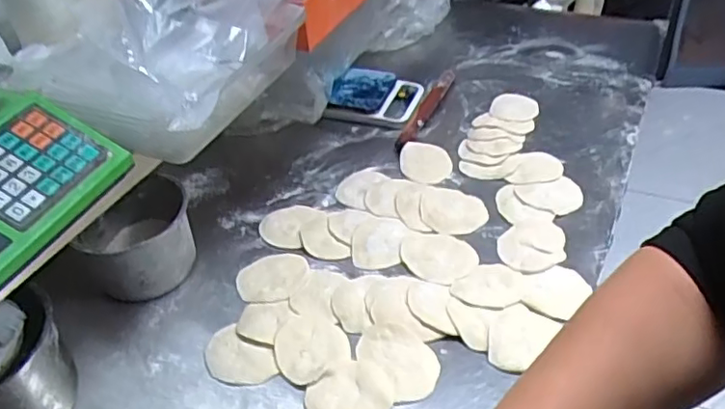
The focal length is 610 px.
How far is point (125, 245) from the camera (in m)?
0.79
